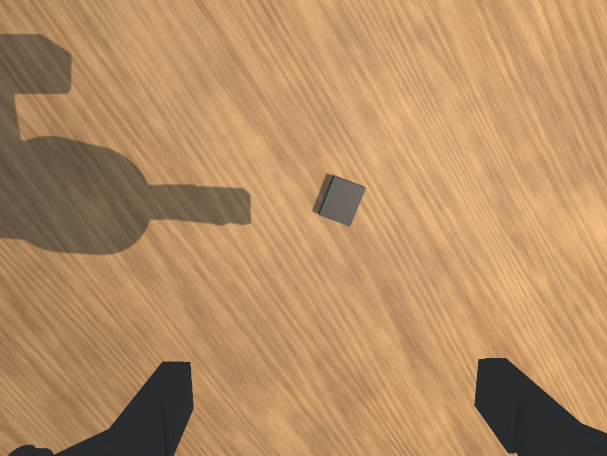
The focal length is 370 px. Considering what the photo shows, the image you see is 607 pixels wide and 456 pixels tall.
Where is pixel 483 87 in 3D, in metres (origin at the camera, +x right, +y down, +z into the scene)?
(0.150, -0.117, 0.311)

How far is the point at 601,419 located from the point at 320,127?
41.7 cm

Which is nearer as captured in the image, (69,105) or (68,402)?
(69,105)

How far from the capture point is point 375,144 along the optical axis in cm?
32.0

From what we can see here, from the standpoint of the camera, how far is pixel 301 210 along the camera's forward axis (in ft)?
1.092

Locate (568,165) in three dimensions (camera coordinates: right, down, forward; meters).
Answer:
(0.233, -0.055, 0.327)

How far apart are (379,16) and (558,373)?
378 millimetres

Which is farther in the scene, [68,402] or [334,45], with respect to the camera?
[68,402]

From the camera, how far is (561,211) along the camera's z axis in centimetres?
33.6

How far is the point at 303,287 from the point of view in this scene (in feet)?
1.147

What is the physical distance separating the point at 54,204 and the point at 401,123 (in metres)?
0.313

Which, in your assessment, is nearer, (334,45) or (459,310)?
(334,45)

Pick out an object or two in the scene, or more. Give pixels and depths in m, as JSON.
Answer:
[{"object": "block", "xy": [341, 200], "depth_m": 0.316}]

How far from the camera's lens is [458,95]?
0.312 meters

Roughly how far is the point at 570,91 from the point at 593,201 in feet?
0.328

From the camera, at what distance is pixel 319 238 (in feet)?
1.112

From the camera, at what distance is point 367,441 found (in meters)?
0.390

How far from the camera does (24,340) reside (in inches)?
14.10
